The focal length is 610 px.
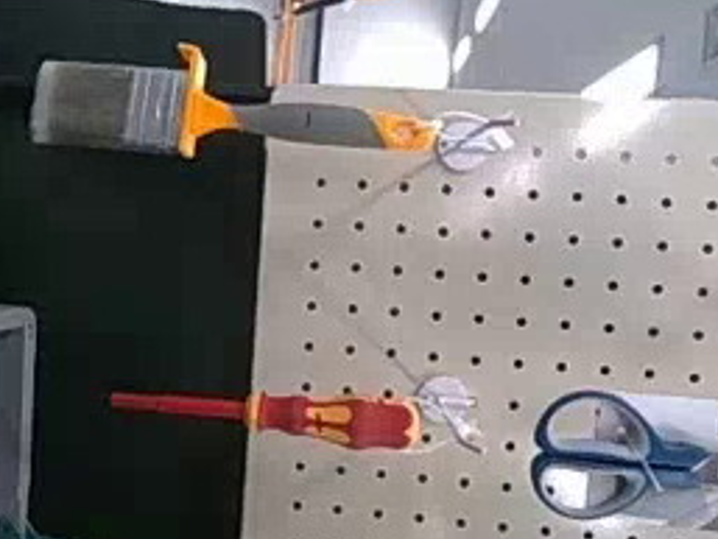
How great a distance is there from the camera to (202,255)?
1.443 feet

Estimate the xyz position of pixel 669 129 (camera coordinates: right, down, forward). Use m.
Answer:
(0.203, -0.092, 0.432)

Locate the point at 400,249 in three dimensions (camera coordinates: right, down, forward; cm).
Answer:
(2.7, -1.3, 43.0)

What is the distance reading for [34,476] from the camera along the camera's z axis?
0.436 m

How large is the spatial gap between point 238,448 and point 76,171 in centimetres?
24.3

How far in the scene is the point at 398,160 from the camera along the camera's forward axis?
0.428m

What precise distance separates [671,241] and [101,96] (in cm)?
37.7

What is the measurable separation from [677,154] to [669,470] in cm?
20.9

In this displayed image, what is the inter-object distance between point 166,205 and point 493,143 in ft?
0.776

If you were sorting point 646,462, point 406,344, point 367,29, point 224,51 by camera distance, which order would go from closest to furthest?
point 646,462 → point 406,344 → point 224,51 → point 367,29

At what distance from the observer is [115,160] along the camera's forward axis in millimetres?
442

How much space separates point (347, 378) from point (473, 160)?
174 millimetres

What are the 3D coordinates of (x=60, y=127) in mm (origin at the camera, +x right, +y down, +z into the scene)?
(-174, -83, 336)

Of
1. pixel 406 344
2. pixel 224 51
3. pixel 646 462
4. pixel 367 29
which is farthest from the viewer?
pixel 367 29

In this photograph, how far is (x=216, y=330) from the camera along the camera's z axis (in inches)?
17.27

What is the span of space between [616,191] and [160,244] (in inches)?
12.60

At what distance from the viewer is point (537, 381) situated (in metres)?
0.432

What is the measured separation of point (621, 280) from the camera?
0.432m

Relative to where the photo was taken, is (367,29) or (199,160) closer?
(199,160)

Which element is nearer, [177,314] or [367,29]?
[177,314]

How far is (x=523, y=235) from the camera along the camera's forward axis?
1.413 ft

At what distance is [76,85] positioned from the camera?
340 mm

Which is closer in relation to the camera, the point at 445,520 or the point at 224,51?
the point at 445,520
